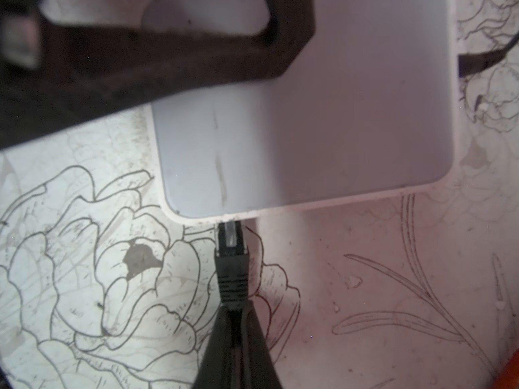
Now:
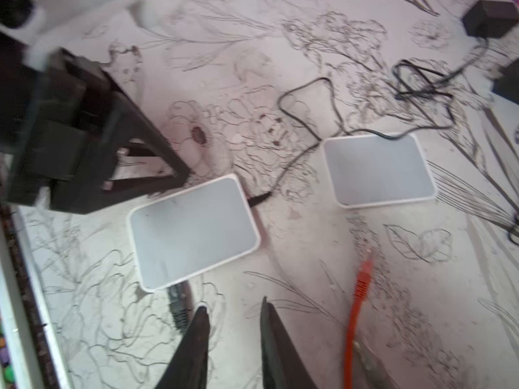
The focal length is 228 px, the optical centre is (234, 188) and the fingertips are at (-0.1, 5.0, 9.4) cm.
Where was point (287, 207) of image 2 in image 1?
[467, 137]
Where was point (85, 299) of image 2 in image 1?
[20, 257]
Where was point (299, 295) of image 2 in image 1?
[436, 309]
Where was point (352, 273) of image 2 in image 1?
out of view
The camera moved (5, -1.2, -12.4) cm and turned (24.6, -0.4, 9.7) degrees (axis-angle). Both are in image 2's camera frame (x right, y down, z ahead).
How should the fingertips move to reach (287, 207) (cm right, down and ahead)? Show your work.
In image 1: (467, 137)
Lens distortion: small
Without the rotation = (467, 137) rotated by (-24.6, 0.4, -9.7) degrees = (458, 198)
Disparity in x = 458 - 287 = 171 px
Pixels from centre = 458 - 234 = 224 px
Depth = (focal length × move right - pixels from centre × move ahead) / disparity = (228 × 5 - 224 × (-12.4)) / 171 = (1140 - (-2777.6)) / 171 = 3917.6 / 171 = 22.9 cm
Right of the camera = (x - centre x) × depth / focal length = (287 - 234) × 22.9 / 228 = 5.3 cm
Down from the camera = (y - centre y) × depth / focal length = (207 - 188) × 22.9 / 228 = 1.9 cm
Offset = (right, down, depth) - fingertips = (5.3, 1.9, 22.9) - (-0.1, 5.0, 9.4) = (5.4, -3.1, 13.5) cm
Between the fingers? no
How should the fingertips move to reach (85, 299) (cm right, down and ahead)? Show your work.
In image 1: (20, 257)
Lens distortion: small
Without the rotation = (20, 257) rotated by (-24.6, 0.4, -9.7) degrees = (-17, 441)
Disparity in y = 441 - 299 = 142 px
Pixels from centre = 441 - 188 = 253 px
Depth = (focal length × move down - pixels from centre × move ahead) / disparity = (228 × (-1.2) - 253 × (-12.4)) / 142 = (-273.6 - (-3137.2)) / 142 = 2863.6 / 142 = 20.2 cm
Right of the camera ≈ -13.2 cm
Down from the camera ≈ 9.3 cm
Offset = (right, down, depth) - fingertips = (-13.2, 9.3, 20.2) - (-0.1, 5.0, 9.4) = (-13.1, 4.3, 10.8) cm
Between the fingers? no
